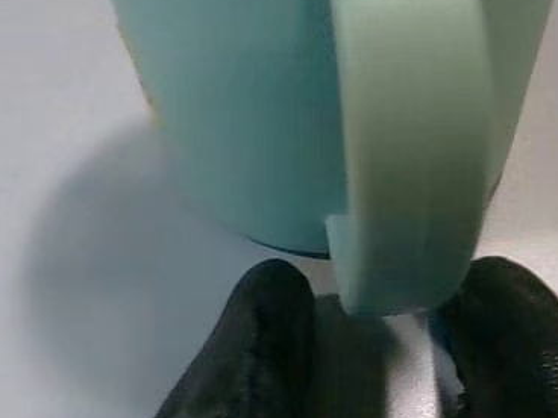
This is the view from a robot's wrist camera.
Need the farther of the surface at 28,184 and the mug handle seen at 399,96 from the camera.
The surface at 28,184
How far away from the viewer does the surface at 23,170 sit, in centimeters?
14.0 cm
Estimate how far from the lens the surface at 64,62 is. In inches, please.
6.4 in
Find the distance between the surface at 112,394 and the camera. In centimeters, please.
10.4 cm
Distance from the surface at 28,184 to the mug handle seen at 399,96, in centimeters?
10.6 cm
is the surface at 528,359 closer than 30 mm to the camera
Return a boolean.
False
